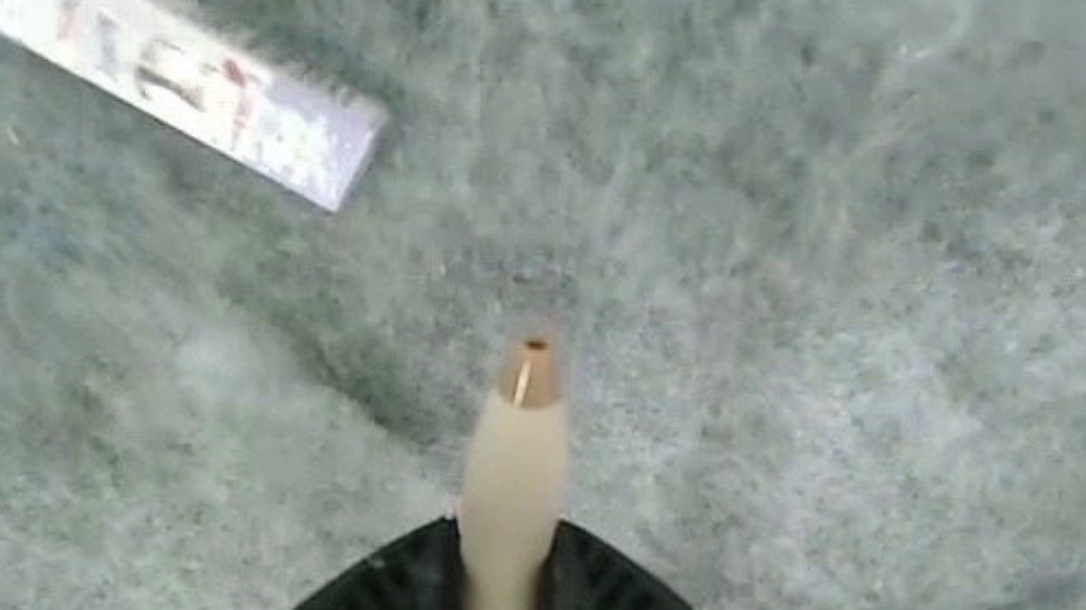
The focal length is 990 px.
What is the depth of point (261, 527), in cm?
21.6
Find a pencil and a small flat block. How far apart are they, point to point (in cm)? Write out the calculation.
Pencil: at (512, 448), depth ≈ 11.7 cm
Small flat block: at (179, 69), depth ≈ 15.6 cm
Gap in the image plane ≈ 7.9 cm
Depth gap = 15.6 − 11.7 = 3.9 cm
Distance = √(gap in the image plane² + depth gap²) = √(7.9² + 3.9²) = 8.8 cm
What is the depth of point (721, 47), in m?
0.16
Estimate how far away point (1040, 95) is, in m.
0.17
